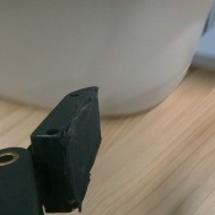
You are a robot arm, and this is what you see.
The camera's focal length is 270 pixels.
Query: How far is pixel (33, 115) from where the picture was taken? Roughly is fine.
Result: 17 cm
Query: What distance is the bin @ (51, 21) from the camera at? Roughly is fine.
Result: 11 cm
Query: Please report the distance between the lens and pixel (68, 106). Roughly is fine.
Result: 9 cm
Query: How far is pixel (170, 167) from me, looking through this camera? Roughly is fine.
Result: 15 cm
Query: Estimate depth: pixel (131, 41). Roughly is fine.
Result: 11 cm
